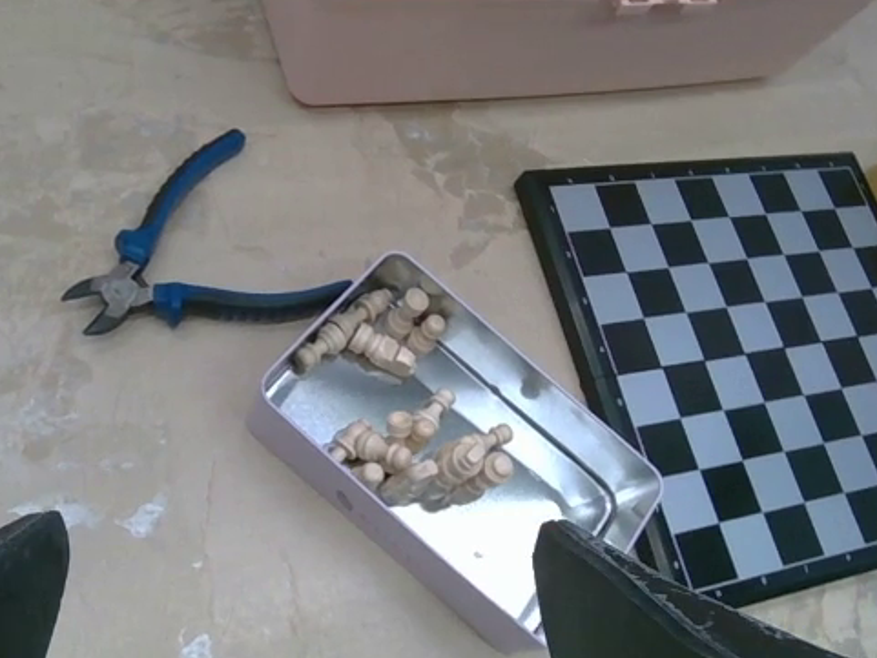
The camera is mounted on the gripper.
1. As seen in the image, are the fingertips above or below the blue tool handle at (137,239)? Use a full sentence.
The fingertips appear below the blue tool handle at (137,239) in the image.
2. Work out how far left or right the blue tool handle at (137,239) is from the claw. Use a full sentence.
The lateral move that lines the hand up with the blue tool handle at (137,239) is 9.8 cm to the left.
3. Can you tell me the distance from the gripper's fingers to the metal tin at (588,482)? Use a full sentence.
Right now, the metal tin at (588,482) is 32.7 cm from the gripper tips.
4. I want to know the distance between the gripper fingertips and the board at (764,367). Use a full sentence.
The gap between the jaw tips and the board is about 44.1 cm.
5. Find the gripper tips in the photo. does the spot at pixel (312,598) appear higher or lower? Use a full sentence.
In the photo, the spot at pixel (312,598) appears lower than the gripper tips.
